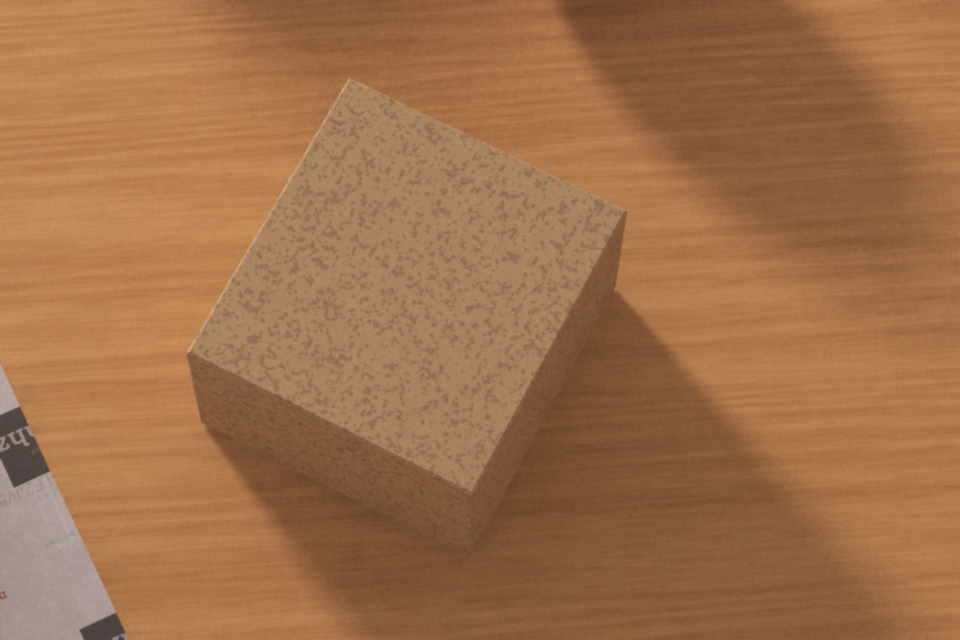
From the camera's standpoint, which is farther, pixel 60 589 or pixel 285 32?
pixel 285 32

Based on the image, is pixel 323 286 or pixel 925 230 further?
pixel 925 230

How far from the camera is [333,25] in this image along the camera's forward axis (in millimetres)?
1062

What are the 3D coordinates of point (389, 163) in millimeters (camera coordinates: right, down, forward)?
(-29, -50, 970)

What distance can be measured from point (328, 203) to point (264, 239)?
0.077ft

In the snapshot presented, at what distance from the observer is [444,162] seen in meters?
0.970

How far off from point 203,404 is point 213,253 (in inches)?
2.61

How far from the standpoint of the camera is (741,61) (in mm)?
1060

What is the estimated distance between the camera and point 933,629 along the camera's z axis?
3.240 feet

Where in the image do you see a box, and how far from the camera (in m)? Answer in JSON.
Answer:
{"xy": [407, 315], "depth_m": 0.951}

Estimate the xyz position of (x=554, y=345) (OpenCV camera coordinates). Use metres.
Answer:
(0.023, 0.008, 0.950)

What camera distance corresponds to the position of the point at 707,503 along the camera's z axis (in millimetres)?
1002

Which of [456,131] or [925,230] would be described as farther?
[925,230]

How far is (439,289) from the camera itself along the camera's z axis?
0.955 meters

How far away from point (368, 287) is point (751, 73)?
7.19 inches

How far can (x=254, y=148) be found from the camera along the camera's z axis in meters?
1.045

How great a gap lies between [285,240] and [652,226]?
14.3 centimetres

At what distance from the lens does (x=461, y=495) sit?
93.6cm
